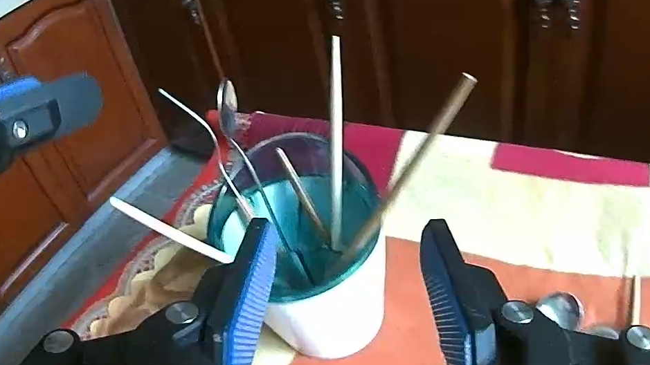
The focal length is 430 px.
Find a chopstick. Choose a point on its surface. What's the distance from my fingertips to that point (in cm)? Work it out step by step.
Where the fingertips would meet: at (344, 241), depth ≈ 12.9 cm
Chopstick: at (293, 177), depth ≈ 31.3 cm
Forward = object depth − fingertip depth = 31.3 − 12.9 = 18.4 cm
Right of the fingertips ≈ -3.6 cm
Down from the fingertips ≈ 0.3 cm
Straight-line distance = √(forward² + right² + down²) = √(18.4² + (-3.6)² + 0.3²) = 18.8 cm
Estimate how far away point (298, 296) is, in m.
0.234
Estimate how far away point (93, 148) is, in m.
1.167
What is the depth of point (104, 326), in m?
0.356
